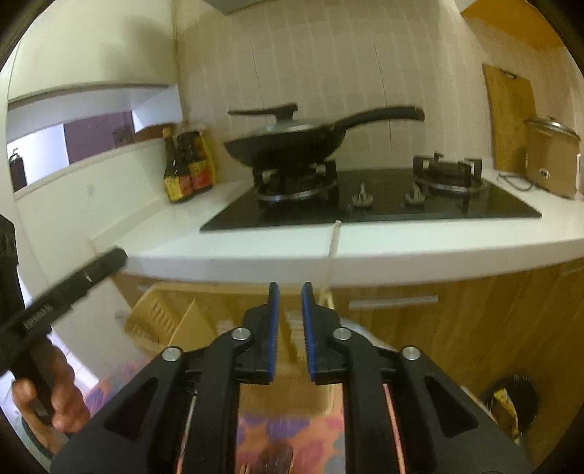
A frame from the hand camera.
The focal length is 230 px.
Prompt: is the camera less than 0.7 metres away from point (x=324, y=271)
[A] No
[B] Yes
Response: [B]

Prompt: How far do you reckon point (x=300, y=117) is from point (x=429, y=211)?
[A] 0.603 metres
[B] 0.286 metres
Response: [A]

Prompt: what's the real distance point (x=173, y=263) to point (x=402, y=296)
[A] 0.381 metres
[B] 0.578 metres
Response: [A]

